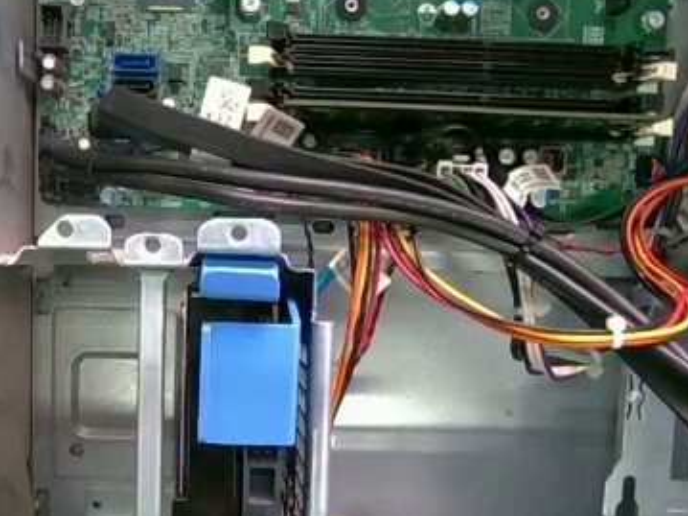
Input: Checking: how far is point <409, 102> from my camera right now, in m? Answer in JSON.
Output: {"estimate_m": 0.301}
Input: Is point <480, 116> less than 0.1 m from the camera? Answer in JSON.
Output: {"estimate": false}
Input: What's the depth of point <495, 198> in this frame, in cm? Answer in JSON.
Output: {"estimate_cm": 26.9}
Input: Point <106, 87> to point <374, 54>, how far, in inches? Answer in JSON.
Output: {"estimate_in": 4.0}
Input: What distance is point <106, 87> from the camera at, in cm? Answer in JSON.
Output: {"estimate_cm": 28.5}
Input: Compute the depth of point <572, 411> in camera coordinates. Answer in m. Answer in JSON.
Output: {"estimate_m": 0.334}
